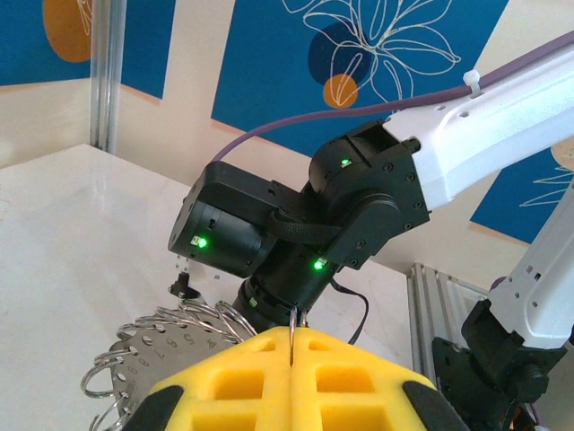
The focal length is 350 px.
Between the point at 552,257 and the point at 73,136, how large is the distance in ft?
2.658

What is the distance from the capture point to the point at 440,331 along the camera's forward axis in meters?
0.552

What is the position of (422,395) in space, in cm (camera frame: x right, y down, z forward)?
(2.3, 3.1, 6.1)

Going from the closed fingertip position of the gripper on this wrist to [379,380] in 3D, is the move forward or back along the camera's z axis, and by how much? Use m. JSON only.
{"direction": "back", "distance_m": 0.028}

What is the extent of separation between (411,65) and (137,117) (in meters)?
0.553

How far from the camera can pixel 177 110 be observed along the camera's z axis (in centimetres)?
72.0

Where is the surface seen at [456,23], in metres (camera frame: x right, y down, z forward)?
(0.263, -0.296, 0.542)

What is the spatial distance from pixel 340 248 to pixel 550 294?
0.242 m

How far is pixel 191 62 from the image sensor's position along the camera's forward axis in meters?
0.673

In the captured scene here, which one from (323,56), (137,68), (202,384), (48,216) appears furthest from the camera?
(137,68)

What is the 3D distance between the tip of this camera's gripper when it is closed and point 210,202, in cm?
14.6

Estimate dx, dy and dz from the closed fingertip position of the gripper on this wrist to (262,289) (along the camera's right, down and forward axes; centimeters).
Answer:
(-2.1, 2.1, 17.3)

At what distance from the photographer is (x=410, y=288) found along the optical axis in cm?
63.6

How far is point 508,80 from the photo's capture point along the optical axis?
0.227 metres

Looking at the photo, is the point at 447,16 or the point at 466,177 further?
the point at 447,16

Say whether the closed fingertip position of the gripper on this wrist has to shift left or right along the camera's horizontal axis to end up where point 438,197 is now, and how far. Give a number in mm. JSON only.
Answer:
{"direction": "right", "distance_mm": 97}

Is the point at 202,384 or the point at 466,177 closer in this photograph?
the point at 202,384

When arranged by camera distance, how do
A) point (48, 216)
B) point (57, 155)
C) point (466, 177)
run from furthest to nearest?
point (57, 155) → point (48, 216) → point (466, 177)

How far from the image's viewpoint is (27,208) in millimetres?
510

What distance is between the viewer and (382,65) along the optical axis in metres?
0.592

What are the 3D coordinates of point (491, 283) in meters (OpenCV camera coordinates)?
(0.406, 0.136, 0.698)

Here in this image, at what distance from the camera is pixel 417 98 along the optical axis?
0.849 feet

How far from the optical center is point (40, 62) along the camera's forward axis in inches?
23.03

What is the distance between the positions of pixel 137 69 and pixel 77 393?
607 mm

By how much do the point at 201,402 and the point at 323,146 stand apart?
22.2cm

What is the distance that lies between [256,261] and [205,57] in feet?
1.804

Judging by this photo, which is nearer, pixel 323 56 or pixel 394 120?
pixel 394 120
